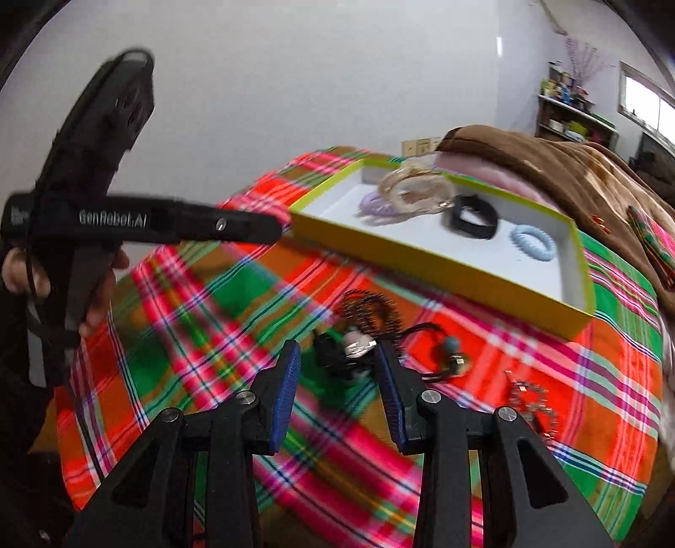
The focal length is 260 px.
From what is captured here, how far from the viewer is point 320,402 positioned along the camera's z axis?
0.471 feet

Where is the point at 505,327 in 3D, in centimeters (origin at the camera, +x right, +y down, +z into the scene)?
(12.6, 3.3, 16.1)

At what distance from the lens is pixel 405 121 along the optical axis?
998 millimetres

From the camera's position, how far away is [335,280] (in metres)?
0.213

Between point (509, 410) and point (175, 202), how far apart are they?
144mm

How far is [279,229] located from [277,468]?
137mm

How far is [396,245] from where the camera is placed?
0.617 feet

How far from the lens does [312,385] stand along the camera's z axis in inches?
5.98

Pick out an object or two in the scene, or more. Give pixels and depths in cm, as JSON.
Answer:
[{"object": "box", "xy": [443, 261], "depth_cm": 17.2}]

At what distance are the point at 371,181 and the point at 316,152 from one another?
0.569 feet

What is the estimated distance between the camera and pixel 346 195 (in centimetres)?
31.0

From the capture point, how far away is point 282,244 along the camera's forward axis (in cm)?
25.3

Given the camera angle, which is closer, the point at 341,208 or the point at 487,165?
the point at 341,208

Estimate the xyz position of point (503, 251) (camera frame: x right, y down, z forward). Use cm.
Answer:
(16.2, -3.1, 21.3)

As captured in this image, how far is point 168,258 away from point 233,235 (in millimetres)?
199

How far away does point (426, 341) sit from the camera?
0.535 ft

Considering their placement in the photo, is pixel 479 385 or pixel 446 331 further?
pixel 446 331

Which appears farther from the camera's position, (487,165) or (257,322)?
(487,165)
